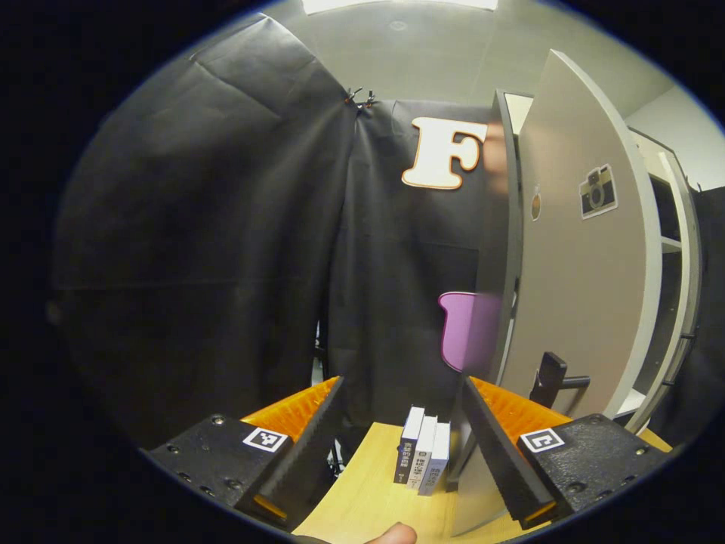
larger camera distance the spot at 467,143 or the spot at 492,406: The spot at 467,143.
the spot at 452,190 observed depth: 61.7 centimeters.
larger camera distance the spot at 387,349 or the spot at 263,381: The spot at 387,349.
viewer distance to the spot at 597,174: 9.9 centimeters.
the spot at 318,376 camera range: 69.0 centimeters.
